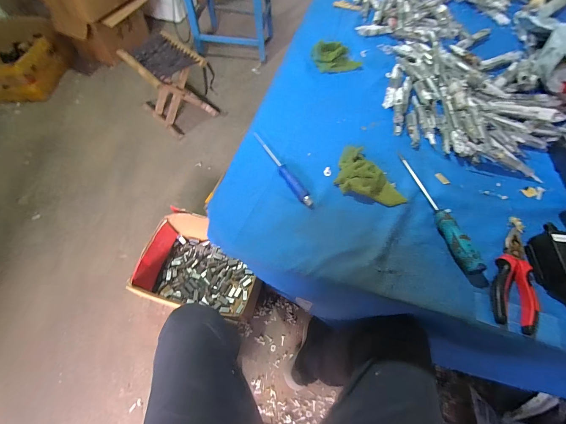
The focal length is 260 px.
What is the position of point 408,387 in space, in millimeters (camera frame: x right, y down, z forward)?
(201, 280, 419)

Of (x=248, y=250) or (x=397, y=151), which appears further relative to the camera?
(x=397, y=151)

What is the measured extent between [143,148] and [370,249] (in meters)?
1.29

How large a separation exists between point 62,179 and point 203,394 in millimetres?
1245

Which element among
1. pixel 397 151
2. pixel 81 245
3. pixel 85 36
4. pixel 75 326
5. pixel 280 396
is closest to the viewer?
pixel 397 151

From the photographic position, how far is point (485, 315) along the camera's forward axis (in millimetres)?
370

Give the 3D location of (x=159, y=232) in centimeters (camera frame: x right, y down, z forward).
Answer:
(-42.4, 7.0, 90.9)

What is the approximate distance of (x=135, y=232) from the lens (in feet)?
3.61

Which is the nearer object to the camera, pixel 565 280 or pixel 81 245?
pixel 565 280

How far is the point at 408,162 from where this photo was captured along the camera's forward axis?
49.8cm

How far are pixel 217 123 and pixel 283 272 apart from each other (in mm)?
1224

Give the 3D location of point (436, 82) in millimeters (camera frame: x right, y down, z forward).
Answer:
(339, -288, 583)

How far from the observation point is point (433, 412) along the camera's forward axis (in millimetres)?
408

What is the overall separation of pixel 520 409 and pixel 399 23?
1132mm

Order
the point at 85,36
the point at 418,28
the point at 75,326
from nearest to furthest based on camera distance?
the point at 418,28 → the point at 75,326 → the point at 85,36

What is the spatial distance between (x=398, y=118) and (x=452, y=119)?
0.329ft

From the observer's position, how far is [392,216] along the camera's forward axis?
43.8cm

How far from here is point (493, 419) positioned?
755 mm

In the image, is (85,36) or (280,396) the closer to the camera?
(280,396)

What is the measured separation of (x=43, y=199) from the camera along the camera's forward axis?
113.2 centimetres

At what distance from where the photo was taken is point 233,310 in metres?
0.94

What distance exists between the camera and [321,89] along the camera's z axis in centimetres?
58.7

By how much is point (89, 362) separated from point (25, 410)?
20.0 centimetres
